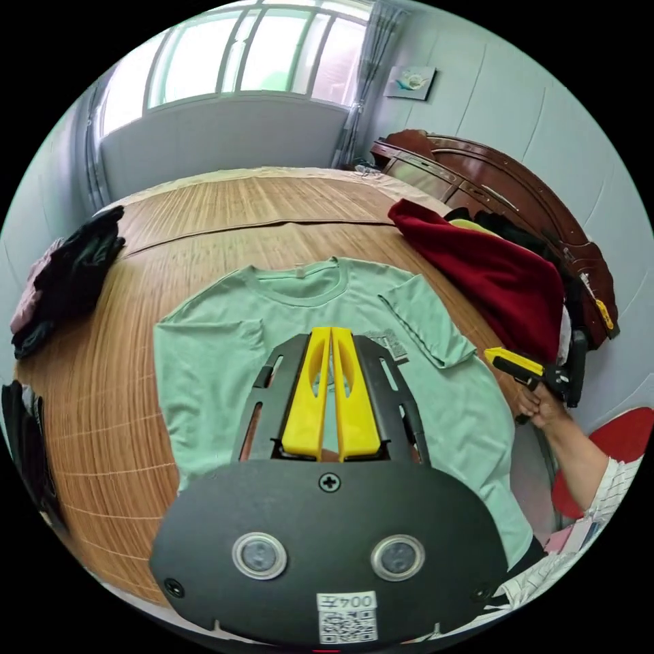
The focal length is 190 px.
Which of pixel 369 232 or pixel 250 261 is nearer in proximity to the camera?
pixel 250 261

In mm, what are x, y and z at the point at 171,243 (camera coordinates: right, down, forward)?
(-475, -271, 424)

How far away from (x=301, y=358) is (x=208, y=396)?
0.769 ft

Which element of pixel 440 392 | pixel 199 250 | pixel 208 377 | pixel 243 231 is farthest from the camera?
pixel 243 231

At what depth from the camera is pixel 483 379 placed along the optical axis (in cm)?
34.4

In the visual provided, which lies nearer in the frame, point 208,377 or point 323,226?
point 208,377

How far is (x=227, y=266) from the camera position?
1.349 ft

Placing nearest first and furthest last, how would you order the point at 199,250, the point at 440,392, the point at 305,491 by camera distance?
1. the point at 305,491
2. the point at 440,392
3. the point at 199,250

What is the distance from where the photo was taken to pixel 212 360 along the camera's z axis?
10.87 inches

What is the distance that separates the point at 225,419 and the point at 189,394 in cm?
6.8

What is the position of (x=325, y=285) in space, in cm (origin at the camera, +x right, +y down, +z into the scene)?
(-0.6, -10.9, 42.2)

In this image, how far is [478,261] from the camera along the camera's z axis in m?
0.47

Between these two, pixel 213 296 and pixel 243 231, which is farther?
pixel 243 231

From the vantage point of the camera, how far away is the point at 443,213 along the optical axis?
99.8 cm

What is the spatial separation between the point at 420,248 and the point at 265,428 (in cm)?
75.5

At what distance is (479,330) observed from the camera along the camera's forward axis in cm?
46.9

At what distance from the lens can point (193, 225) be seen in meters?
0.49

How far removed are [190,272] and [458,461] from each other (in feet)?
2.24

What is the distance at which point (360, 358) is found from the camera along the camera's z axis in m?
0.10

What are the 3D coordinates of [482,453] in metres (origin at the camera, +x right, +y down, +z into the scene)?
(0.291, 0.226, 0.249)

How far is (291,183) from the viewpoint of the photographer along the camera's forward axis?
88.6 centimetres

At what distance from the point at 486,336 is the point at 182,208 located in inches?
47.98

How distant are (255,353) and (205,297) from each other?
0.17m
